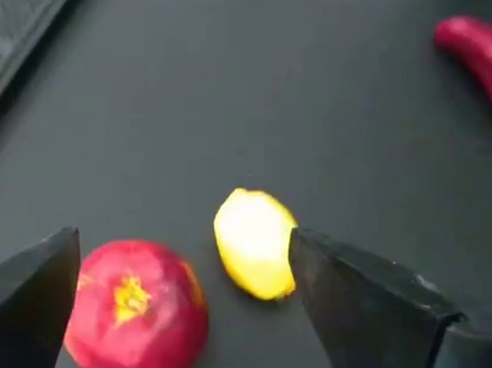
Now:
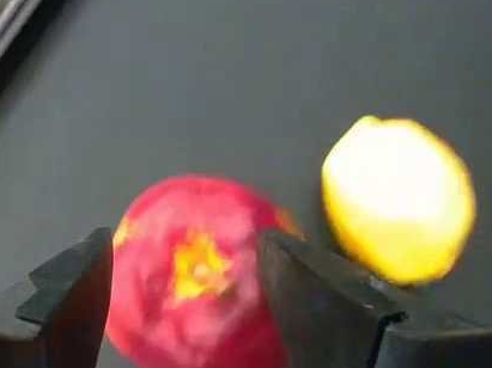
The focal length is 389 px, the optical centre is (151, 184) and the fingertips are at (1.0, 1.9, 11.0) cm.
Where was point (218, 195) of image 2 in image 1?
[140, 252]
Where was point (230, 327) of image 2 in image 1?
[152, 336]
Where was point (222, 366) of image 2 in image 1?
[148, 362]
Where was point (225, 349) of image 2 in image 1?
[150, 351]
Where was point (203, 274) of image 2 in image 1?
[133, 303]
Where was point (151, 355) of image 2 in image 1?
[104, 362]
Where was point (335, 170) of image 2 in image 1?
[221, 225]
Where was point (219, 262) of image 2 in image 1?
[143, 295]
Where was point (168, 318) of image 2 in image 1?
[113, 334]
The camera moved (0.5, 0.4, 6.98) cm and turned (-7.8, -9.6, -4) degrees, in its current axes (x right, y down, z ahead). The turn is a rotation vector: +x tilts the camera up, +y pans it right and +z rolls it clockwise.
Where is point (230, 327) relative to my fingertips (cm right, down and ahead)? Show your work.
In image 1: (152, 336)
Lens distortion: small
Without the rotation = (152, 336) rotated by (7.8, 9.6, 4) degrees = (208, 281)
Disparity in y = 281 − 327 = -46 px
Pixels from centre = 281 − 184 = 97 px
Depth = (focal length × move down − pixels from centre × move ahead) / disparity = (389 × 0.4 − 97 × 6.98) / (-46) = (155.6 − 677.06) / (-46) = -521.46 / (-46) = 11.3 cm
Right of the camera = (x − centre x) × depth / focal length = (230 − 151) × 11.3 / 389 = 2.3 cm
Down from the camera = (y − centre y) × depth / focal length = (327 − 184) × 11.3 / 389 = 4.2 cm
From the fingertips = (right, down, depth) − fingertips = (2.3, 4.2, 11.3) − (1.0, 1.9, 11.0) = (1.3, 2.3, 0.3) cm
Would the fingertips close on that exact spot? no
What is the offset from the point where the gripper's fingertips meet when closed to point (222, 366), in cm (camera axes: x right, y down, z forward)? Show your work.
In image 1: (148, 362)
Lens distortion: small
Without the rotation = (148, 362) rotated by (7.8, 9.6, 4) degrees = (202, 304)
Disparity in y = 304 − 366 = -62 px
Pixels from centre = 304 − 184 = 120 px
Depth = (focal length × move down − pixels from centre × move ahead) / disparity = (389 × 0.4 − 120 × 6.98) / (-62) = (155.6 − 837.6) / (-62) = -682 / (-62) = 11.0 cm
Right of the camera = (x − centre x) × depth / focal length = (222 − 151) × 11.0 / 389 = 2.0 cm
Down from the camera = (y − centre y) × depth / focal length = (366 − 184) × 11.0 / 389 = 5.1 cm
From the fingertips = (right, down, depth) − fingertips = (2.0, 5.1, 11.0) − (1.0, 1.9, 11.0) = (1.0, 3.2, 0.0) cm
Would the fingertips close on that exact spot? no
